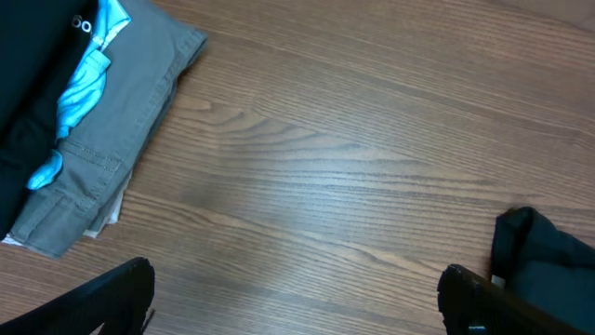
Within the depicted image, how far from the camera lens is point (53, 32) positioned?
9.46 inches

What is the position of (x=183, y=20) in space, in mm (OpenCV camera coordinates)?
(-141, -181, 367)

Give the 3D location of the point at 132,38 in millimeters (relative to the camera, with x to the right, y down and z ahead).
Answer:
(-162, -127, 292)

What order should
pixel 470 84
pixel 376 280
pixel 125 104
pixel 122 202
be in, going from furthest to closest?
pixel 470 84 > pixel 376 280 > pixel 122 202 > pixel 125 104

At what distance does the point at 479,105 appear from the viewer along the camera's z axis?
0.402 metres

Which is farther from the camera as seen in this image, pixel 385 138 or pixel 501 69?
pixel 501 69

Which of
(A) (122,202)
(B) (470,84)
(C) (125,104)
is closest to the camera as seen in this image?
(C) (125,104)

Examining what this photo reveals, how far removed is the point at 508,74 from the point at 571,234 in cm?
22.5

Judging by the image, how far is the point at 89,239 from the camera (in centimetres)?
32.6

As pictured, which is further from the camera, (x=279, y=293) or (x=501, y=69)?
(x=501, y=69)

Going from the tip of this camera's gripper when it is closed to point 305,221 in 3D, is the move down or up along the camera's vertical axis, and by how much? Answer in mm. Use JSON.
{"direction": "down", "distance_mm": 28}

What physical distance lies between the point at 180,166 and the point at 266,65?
15.9 cm

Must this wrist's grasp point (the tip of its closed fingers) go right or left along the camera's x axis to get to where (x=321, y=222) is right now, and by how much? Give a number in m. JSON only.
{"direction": "right", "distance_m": 0.028}

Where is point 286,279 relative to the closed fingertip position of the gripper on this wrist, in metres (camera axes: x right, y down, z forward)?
(-0.013, 0.094, 0.252)

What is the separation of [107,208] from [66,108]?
101 millimetres

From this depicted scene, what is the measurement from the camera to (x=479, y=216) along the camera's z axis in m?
0.385

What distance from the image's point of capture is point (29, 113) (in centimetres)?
24.2

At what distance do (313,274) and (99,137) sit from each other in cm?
26.5

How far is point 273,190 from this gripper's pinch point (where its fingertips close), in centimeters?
26.3

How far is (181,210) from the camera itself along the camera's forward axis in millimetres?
342

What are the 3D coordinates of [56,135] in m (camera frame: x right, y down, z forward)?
(-0.213, -0.029, 0.263)

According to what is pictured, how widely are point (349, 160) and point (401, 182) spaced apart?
2.82 inches

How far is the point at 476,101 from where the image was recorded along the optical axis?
1.321 ft

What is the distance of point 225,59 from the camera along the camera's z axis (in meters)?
0.368

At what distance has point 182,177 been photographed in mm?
346

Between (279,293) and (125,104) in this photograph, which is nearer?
(125,104)

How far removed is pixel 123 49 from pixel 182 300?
26.7 cm
